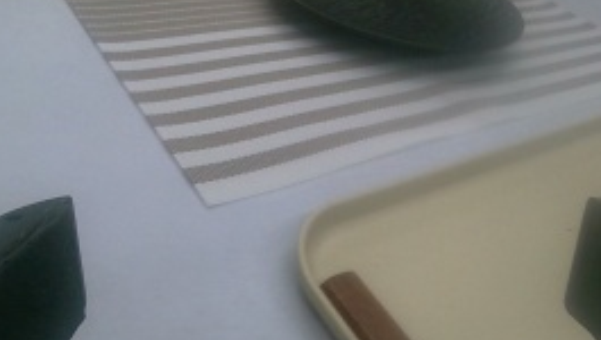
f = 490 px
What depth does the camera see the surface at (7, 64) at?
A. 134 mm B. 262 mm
B
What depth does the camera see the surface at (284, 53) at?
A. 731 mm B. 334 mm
B
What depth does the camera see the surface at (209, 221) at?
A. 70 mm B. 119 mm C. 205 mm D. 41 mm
C
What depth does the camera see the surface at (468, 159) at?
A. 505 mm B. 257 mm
B
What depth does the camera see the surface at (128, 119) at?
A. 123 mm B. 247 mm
B
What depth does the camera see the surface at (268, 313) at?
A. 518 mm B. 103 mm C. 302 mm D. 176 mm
D
